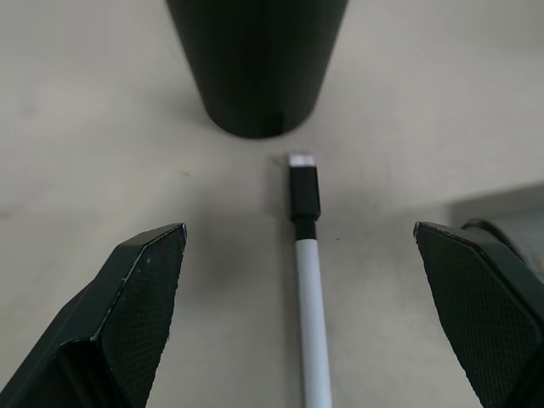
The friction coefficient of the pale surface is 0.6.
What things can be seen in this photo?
A slim white stick-like object with a black section near its pale tip, a dark cylindrical object, part of a pale object, and two black gripper fingers, with a pale surface beneath.

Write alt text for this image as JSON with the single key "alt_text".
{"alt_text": "Wrist-camera view of a pale surface with objects on it, framed by a robot gripper."}

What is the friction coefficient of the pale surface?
It is 0.6.

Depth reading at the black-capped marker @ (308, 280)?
14.6 cm

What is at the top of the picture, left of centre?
It is a dark, smooth, cylindrical object that narrows toward its rounded lower end.

